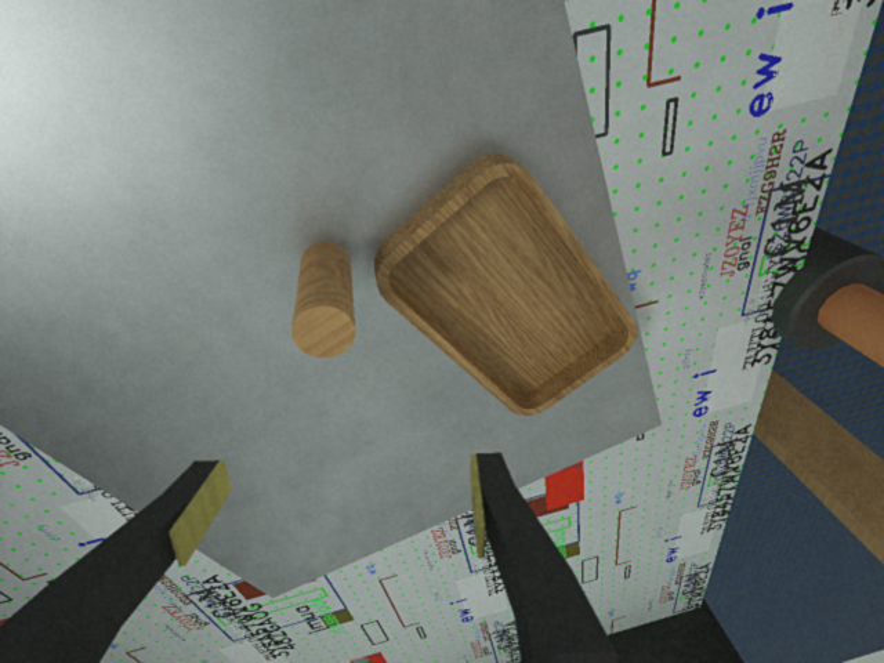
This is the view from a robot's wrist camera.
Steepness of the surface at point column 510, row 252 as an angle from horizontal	0 deg
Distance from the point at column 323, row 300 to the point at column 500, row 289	144 millimeters
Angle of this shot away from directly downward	36 deg
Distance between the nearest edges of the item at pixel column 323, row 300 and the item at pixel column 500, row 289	15 millimeters
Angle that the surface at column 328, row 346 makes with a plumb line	90 deg
